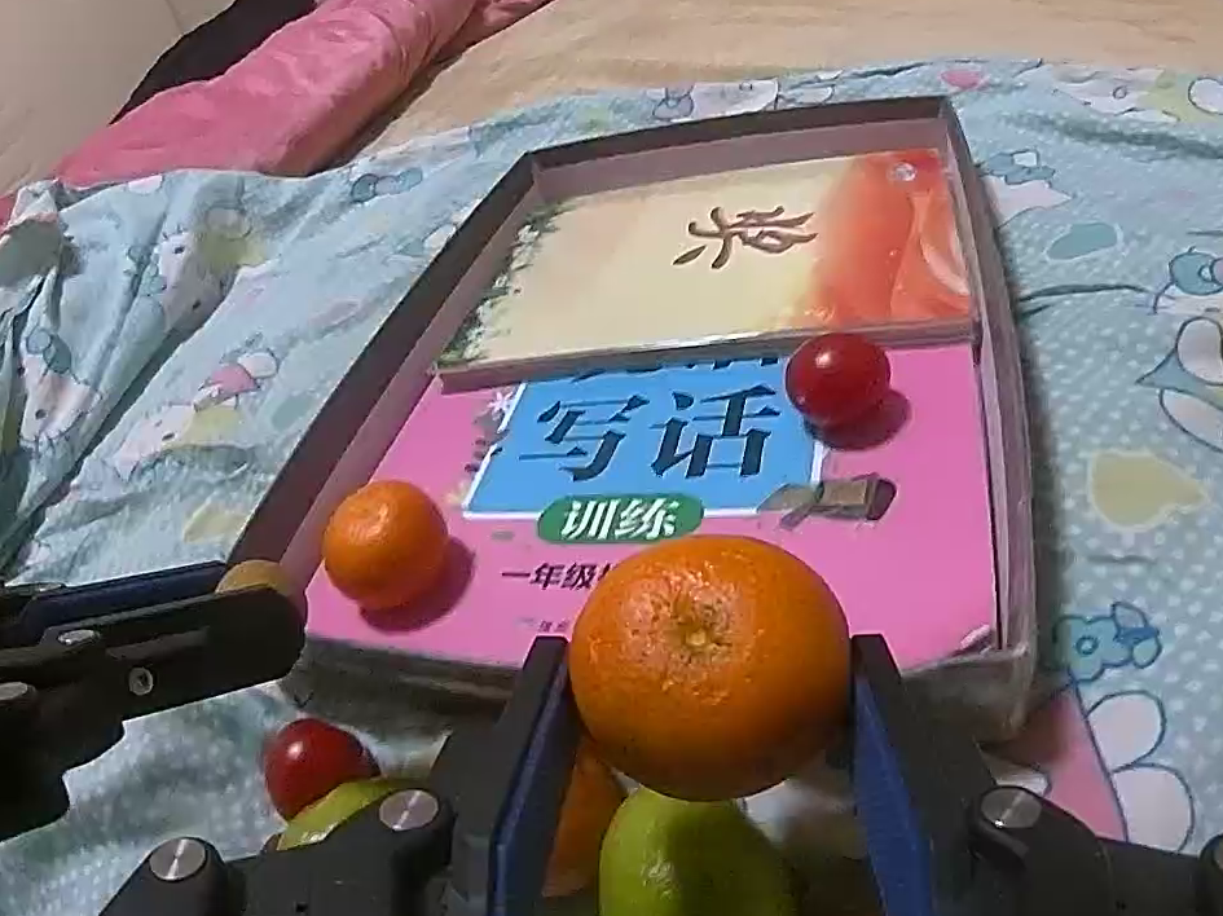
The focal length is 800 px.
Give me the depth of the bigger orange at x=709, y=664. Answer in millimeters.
That's 99mm.
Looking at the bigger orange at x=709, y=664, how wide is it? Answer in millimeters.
Around 39mm across.
